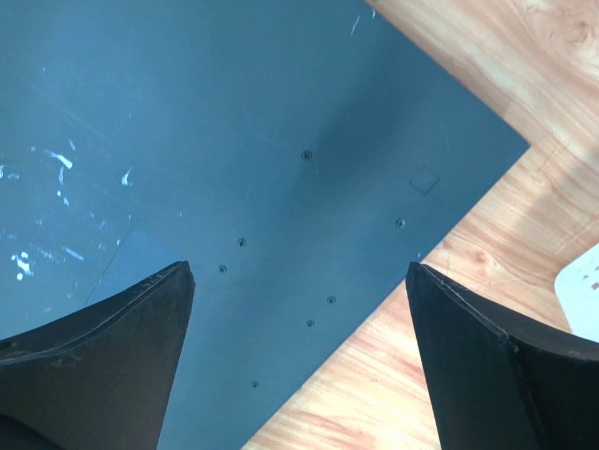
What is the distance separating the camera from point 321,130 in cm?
22.3

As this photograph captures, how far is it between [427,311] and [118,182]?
0.629ft

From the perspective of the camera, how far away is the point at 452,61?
9.74 inches

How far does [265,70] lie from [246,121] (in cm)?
2.9

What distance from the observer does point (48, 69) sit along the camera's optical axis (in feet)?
0.696

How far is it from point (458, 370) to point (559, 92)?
0.232 metres

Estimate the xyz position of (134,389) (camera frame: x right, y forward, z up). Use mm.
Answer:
(-41, 99, -41)

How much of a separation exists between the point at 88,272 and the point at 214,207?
9.8 cm

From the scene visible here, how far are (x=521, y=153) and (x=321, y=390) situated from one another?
0.821 ft

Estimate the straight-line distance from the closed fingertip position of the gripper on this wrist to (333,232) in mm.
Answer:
100

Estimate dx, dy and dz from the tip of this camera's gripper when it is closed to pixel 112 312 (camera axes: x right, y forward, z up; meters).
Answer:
(-0.044, -0.054, -0.004)

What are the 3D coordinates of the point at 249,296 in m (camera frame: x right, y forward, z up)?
(-0.033, 0.266, -0.047)

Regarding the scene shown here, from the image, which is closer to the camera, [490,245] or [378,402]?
[490,245]

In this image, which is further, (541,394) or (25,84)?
(25,84)

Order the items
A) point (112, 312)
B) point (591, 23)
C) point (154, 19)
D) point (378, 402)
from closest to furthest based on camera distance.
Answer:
point (112, 312)
point (154, 19)
point (591, 23)
point (378, 402)

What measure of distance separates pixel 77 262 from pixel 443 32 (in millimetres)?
271

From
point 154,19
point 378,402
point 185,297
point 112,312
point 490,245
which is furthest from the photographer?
point 378,402

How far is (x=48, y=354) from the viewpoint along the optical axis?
67 millimetres

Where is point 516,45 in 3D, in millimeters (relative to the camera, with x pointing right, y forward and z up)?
(133, 243, 110)

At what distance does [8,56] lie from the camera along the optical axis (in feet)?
0.690

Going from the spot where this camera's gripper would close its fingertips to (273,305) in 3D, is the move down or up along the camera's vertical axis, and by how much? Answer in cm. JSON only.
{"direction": "down", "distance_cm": 3.7}

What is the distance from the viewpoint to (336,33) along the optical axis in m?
0.203

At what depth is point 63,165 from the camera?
9.18 inches

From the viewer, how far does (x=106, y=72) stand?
0.213 metres

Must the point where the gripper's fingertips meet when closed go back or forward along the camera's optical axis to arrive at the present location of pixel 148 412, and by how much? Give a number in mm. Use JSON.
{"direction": "back", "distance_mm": 41}

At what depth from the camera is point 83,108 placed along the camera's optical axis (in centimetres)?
22.0
